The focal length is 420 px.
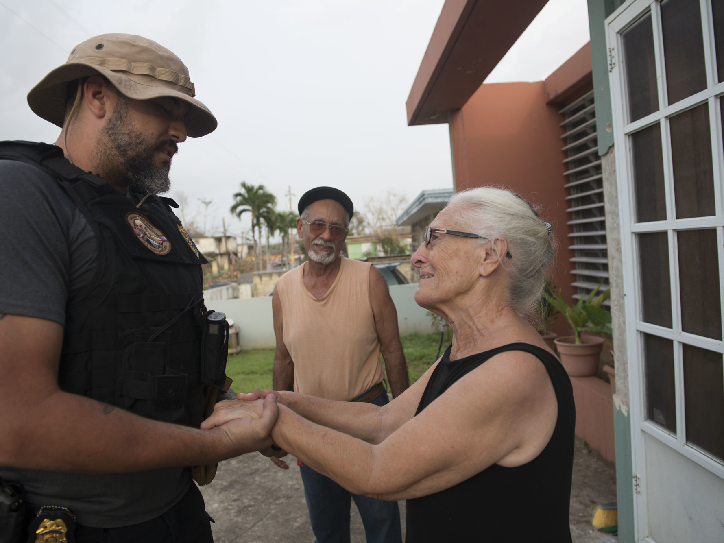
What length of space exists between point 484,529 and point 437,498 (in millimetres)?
148

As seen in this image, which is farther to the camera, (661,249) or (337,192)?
(337,192)

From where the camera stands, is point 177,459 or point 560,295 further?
point 560,295

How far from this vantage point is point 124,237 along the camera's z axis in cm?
126

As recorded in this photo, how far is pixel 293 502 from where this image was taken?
3.36m

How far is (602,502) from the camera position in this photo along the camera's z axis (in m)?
3.09

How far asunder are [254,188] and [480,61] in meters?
31.0

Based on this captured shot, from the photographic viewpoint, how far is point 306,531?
119 inches

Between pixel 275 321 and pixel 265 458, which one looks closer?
pixel 275 321

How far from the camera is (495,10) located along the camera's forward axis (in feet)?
10.8

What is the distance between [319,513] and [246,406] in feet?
3.66

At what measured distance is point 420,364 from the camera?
21.7 feet

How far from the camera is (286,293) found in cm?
267

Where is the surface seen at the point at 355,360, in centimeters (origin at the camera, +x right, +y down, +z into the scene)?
(-4, 51, 243)

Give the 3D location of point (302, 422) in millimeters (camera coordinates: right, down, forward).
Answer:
(-199, 508, 1415)

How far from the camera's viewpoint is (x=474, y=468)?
117 cm

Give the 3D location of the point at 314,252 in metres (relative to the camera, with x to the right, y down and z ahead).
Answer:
(-0.30, -0.12, 2.63)

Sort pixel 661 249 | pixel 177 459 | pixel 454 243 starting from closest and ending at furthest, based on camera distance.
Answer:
1. pixel 177 459
2. pixel 454 243
3. pixel 661 249

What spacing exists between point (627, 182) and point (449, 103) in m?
3.52

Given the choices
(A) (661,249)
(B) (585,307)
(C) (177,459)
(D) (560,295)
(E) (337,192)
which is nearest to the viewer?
(C) (177,459)

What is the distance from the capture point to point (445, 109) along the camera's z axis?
551cm

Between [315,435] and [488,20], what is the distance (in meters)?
3.50

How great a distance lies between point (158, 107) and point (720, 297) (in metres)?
2.25
